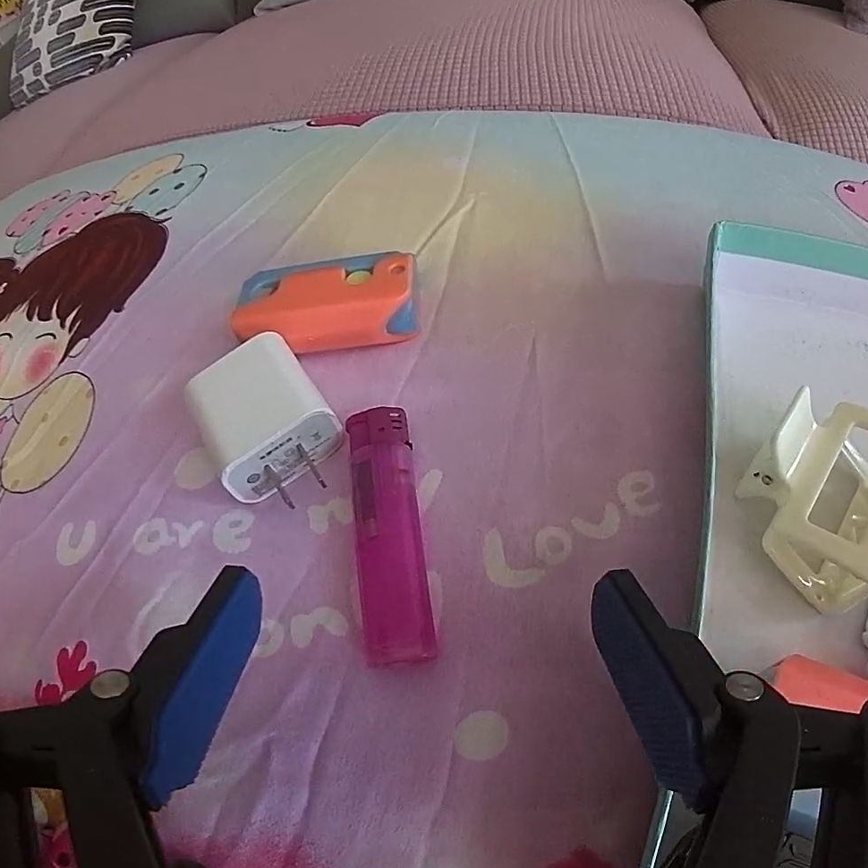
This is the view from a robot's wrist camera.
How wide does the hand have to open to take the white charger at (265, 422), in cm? Around 4.0 cm, I'd say.
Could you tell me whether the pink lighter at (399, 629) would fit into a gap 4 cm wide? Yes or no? Yes.
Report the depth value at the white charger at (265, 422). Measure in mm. Estimated at 165 mm.
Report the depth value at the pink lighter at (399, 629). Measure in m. Roughly 0.138 m from the viewpoint.
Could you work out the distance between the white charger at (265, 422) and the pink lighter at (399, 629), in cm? It comes to 7.4 cm.
